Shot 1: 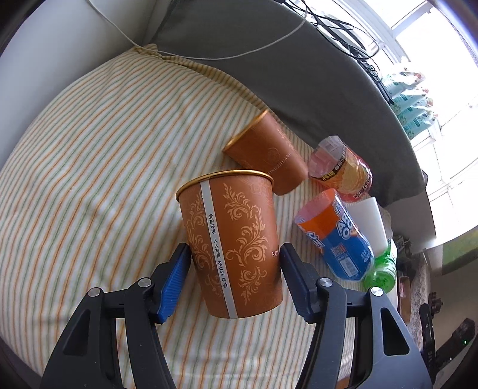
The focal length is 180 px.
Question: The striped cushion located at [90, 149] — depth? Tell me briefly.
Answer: Estimated at 13.3 cm.

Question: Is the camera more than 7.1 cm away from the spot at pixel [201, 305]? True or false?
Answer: True

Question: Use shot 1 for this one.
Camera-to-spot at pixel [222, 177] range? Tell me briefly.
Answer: Estimated at 9.7 cm.

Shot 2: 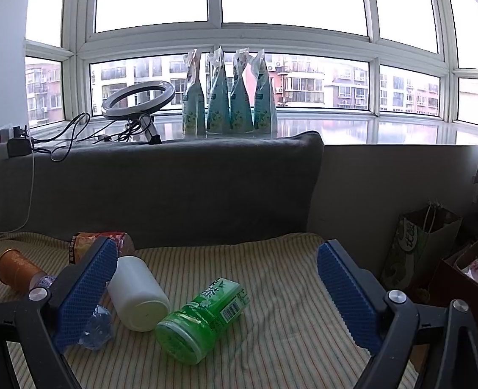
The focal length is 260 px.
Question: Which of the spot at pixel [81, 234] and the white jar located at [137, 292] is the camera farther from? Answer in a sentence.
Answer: That's the spot at pixel [81, 234].

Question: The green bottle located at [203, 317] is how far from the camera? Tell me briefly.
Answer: Roughly 26.5 cm from the viewpoint.

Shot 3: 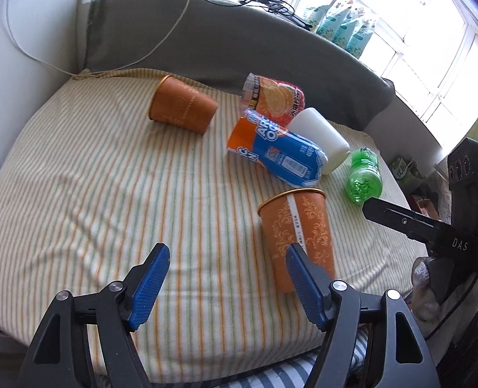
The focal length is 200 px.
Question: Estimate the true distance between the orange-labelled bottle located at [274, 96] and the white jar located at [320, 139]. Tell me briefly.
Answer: Around 9.8 cm.

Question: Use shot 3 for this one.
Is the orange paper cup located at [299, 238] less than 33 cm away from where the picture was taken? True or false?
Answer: True

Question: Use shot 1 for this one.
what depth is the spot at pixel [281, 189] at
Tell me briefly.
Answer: Close to 20.0 cm.

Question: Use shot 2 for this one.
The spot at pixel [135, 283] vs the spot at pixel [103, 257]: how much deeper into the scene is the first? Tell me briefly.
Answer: Just about 20.6 cm.

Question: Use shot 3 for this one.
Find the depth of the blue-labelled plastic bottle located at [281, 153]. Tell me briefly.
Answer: Around 23.3 cm.

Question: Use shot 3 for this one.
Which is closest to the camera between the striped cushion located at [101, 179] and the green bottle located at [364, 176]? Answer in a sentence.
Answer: That's the striped cushion.

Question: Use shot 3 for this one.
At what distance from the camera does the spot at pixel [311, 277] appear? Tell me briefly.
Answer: Estimated at 8.1 cm.

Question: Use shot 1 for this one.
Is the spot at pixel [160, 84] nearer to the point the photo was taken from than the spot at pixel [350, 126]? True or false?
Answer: True

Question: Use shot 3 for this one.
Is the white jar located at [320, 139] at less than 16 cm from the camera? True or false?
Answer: False

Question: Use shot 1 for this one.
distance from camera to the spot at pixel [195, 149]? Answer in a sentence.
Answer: It's roughly 19.6 cm from the lens.

